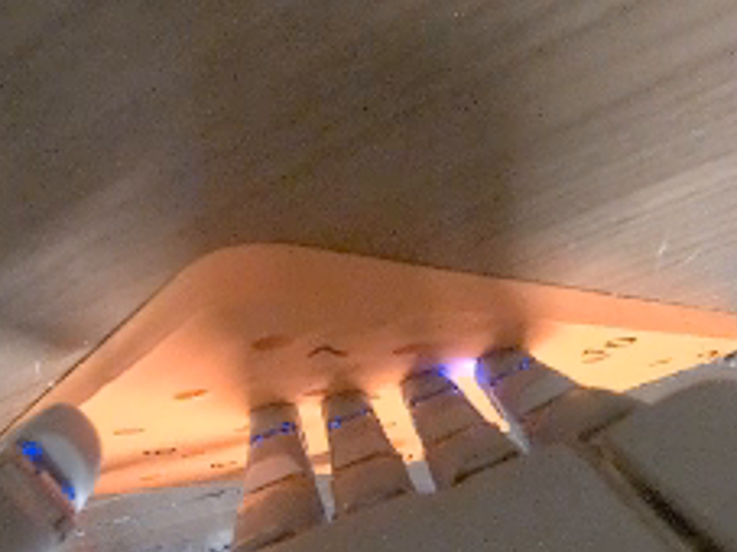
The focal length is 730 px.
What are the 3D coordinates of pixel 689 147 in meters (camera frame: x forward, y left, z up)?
(0.157, -0.068, 0.025)

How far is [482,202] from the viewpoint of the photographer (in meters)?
0.16

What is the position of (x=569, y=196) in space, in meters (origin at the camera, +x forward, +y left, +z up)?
(0.165, -0.045, 0.016)

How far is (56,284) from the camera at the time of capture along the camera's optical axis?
0.521ft

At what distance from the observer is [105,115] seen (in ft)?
0.37

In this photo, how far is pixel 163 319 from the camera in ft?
0.42

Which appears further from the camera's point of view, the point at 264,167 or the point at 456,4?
the point at 264,167

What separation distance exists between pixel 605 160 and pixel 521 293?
0.03 meters

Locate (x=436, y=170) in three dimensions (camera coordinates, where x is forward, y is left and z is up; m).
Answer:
(0.144, -0.013, 0.019)

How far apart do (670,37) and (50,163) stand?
4.07 inches

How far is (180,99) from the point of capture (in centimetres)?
11.2

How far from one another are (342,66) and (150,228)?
0.06 m

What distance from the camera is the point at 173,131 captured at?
4.67 inches

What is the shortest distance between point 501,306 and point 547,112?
4.2 centimetres

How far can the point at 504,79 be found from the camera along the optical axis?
122 millimetres

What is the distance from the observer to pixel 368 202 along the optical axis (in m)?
0.15

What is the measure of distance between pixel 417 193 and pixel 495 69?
0.119 ft

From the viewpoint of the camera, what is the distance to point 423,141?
5.30 inches

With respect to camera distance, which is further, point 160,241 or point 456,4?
point 160,241

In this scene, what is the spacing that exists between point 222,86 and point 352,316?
0.05 metres
